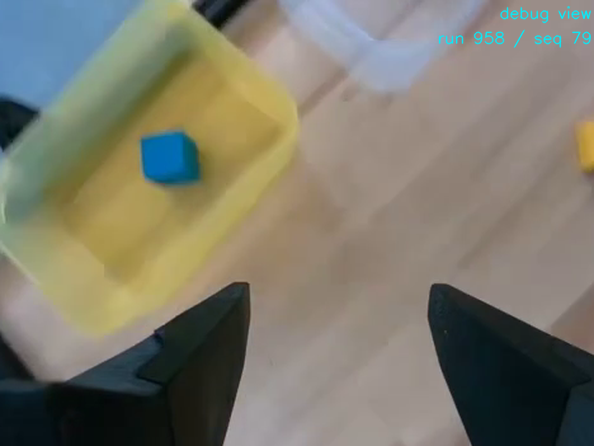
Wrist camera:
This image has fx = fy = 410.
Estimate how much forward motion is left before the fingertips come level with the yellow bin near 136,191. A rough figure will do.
About 20 cm

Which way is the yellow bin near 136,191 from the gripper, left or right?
Left

